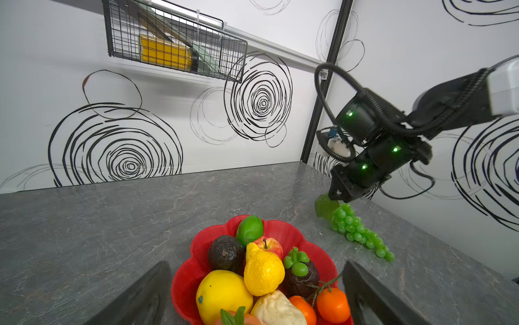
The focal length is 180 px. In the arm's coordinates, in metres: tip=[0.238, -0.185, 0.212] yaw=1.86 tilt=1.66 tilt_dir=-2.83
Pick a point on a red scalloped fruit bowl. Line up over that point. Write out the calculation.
Red scalloped fruit bowl: pixel (195, 267)
Going straight down, the gripper lands: below the picture
Offset right in the picture ≈ -0.065 m
Offset up in the picture ≈ 0.137 m
Picture right, in the arm's axes = (cos(yaw), sin(yaw)) = (cos(1.86), sin(1.86)) = (-0.285, 0.958)
Picture up, in the arm's axes = (-sin(yaw), cos(yaw)) = (-0.958, -0.285)
Move = offset right * picture right + offset up * picture up = -0.065 * (-0.285, 0.958) + 0.137 * (-0.958, -0.285) = (-0.113, -0.101) m
New position = tip + move = (0.238, -0.185) + (-0.113, -0.101) = (0.125, -0.286) m
Distance to move = sqrt((-0.113)^2 + (-0.101)^2) = 0.152 m
Lined up before the move (within 0.02 m)? 0.152 >= 0.02, so no
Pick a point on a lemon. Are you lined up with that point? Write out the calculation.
Lemon: pixel (222, 292)
Going straight down, the gripper lands: below the picture
Offset right in the picture ≈ -0.017 m
Offset up in the picture ≈ 0.084 m
Picture right, in the arm's axes = (cos(yaw), sin(yaw)) = (cos(1.86), sin(1.86)) = (-0.285, 0.958)
Picture up, in the arm's axes = (-sin(yaw), cos(yaw)) = (-0.958, -0.285)
Move = offset right * picture right + offset up * picture up = -0.017 * (-0.285, 0.958) + 0.084 * (-0.958, -0.285) = (-0.076, -0.040) m
New position = tip + move = (0.238, -0.185) + (-0.076, -0.040) = (0.162, -0.225) m
Distance to move = sqrt((-0.076)^2 + (-0.040)^2) = 0.086 m
Lined up (within 0.02 m)? 0.086 >= 0.02, so no
